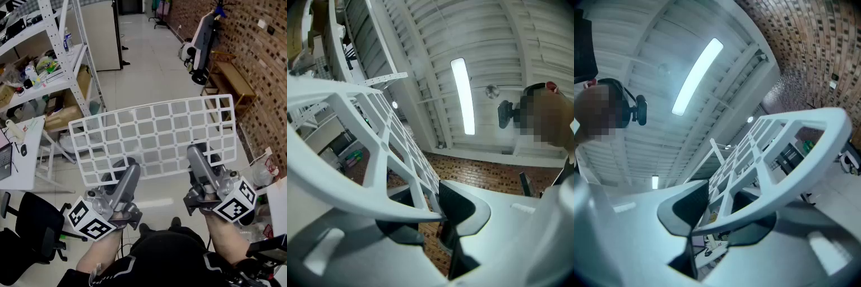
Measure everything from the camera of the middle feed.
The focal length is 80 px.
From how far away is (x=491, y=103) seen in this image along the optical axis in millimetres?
1223

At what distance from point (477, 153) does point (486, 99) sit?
3.761 ft

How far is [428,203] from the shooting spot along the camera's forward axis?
4.200ft

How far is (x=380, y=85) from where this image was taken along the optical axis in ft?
2.61

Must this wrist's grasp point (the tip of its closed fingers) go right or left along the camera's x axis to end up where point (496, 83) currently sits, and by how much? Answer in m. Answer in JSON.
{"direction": "right", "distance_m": 1.054}

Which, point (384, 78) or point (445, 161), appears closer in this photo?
point (384, 78)

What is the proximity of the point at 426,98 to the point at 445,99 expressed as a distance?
1.455 feet

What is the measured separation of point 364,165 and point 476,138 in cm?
394.2

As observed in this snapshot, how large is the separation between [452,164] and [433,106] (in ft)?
4.45

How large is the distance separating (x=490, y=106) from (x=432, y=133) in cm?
146.7

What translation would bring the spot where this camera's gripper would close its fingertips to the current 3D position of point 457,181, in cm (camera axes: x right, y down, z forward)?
(48.2, 64.9, 134.2)

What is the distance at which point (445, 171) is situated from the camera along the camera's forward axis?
5.577 feet

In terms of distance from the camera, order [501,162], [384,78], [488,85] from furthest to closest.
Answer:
[501,162], [488,85], [384,78]

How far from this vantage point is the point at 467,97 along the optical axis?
3.391ft

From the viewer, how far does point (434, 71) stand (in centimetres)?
132.6

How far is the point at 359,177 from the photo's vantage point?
2337 millimetres

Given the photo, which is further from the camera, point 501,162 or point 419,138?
point 419,138

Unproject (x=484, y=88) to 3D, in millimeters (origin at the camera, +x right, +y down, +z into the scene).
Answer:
(917, -920, 1116)

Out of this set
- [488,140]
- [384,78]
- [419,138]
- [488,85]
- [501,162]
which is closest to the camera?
[384,78]

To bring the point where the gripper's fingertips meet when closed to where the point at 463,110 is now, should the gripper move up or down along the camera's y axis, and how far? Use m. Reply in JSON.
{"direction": "up", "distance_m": 0.548}

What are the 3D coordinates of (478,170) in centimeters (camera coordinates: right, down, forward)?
(93.1, 51.7, 146.8)

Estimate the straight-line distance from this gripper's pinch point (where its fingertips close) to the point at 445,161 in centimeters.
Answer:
185.8

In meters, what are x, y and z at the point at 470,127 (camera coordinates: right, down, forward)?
(0.670, -0.262, 1.304)

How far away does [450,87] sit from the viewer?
1400mm

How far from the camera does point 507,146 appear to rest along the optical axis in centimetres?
152.9

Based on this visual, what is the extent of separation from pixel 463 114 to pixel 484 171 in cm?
112.0
